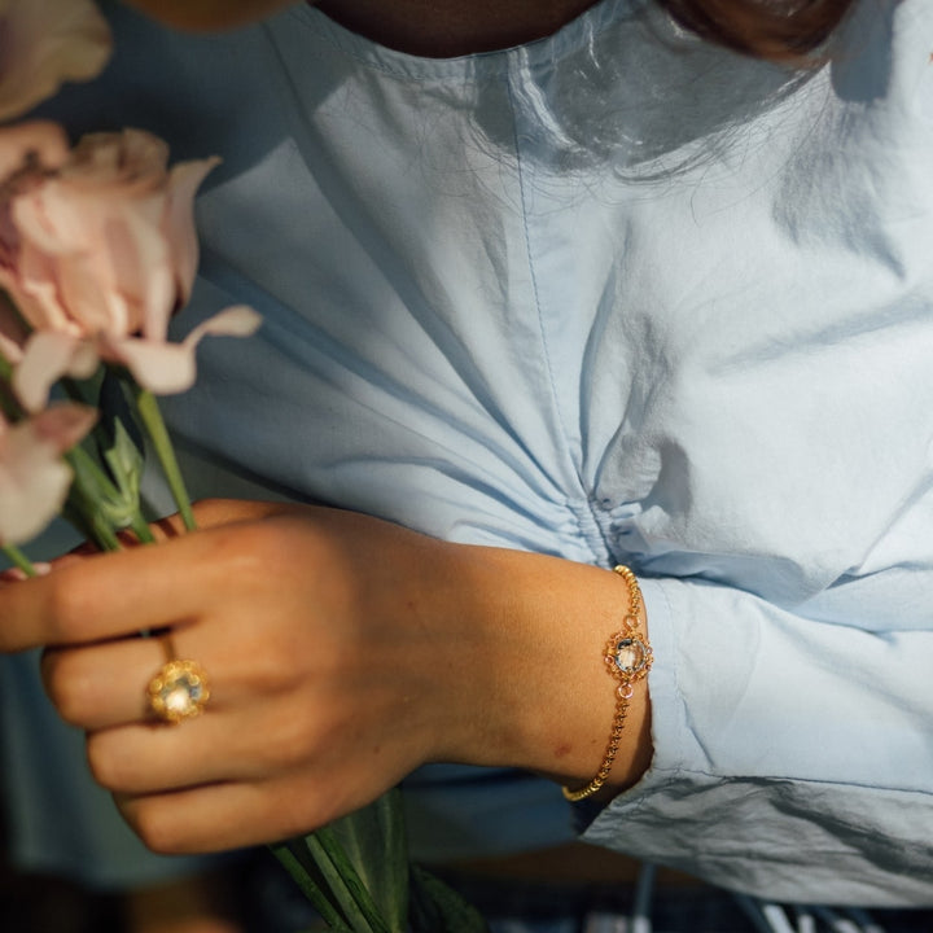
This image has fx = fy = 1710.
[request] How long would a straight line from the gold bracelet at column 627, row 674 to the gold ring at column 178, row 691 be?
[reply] 5.8 inches.
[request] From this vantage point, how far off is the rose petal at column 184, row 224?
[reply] 14.3 inches.
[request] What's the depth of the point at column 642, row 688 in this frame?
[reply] 19.1 inches.
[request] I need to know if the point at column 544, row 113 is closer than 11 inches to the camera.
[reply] No.
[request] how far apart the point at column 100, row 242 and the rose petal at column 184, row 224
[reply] 0.8 inches.
